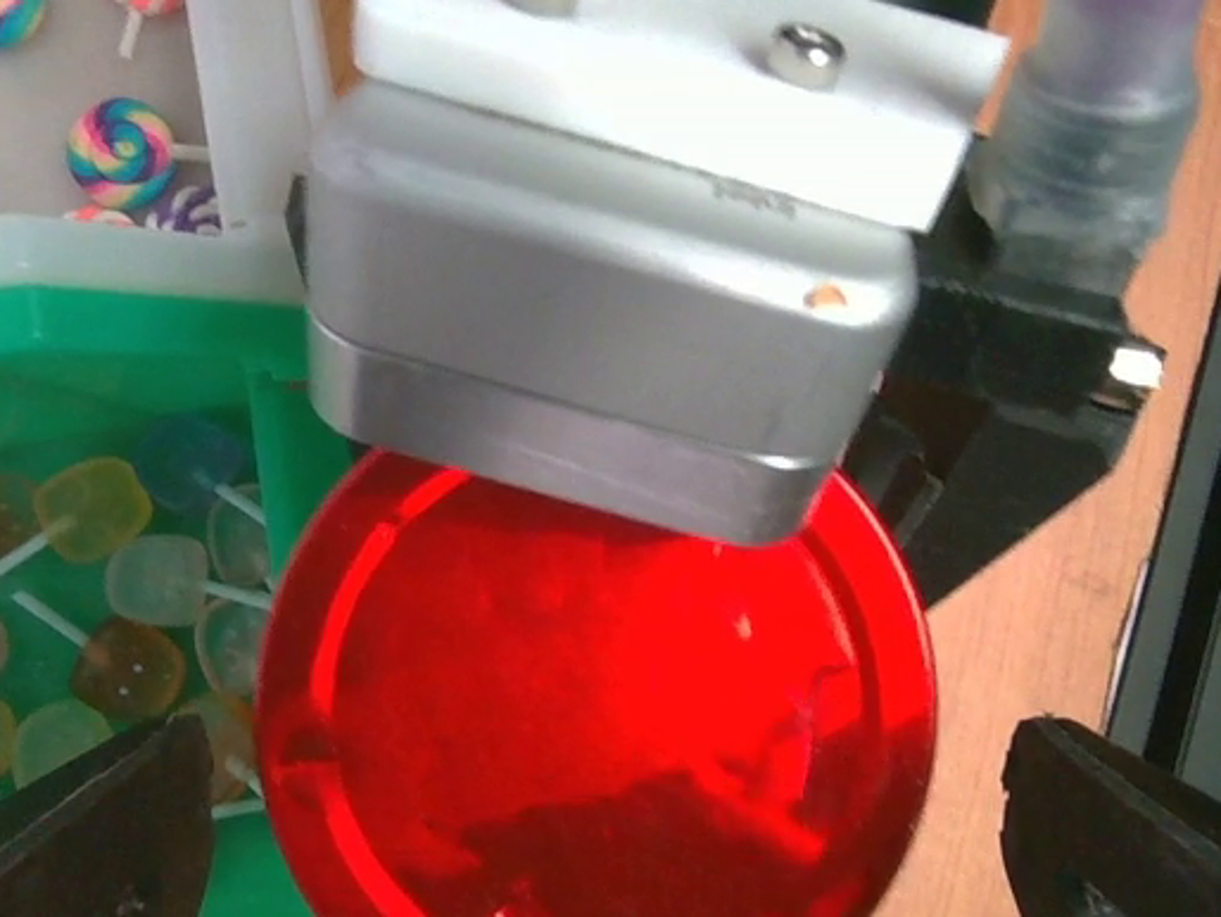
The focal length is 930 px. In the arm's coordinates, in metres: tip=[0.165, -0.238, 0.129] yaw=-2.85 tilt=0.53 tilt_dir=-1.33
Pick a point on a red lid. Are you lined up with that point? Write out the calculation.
Red lid: at (590, 756)
Spot straight below the gripper: (610, 776)
Error right in the picture ≈ -0.002 m
Error up in the picture ≈ 0.004 m
Picture right, in the arm's axes = (cos(yaw), sin(yaw)) = (cos(-2.85), sin(-2.85)) = (-0.958, -0.287)
Picture up, in the arm's axes = (-sin(yaw), cos(yaw)) = (0.287, -0.958)
Move = error right × picture right + error up × picture up = -0.002 × (-0.958, -0.287) + 0.004 × (0.287, -0.958) = (0.003, -0.003) m
Target = tip + move = (0.165, -0.238) + (0.003, -0.003) = (0.168, -0.241) m
Length of the move = √(0.003² + (-0.003)²) = 0.004 m
Lined up (within 0.02 m)? 0.004 < 0.02, so yes
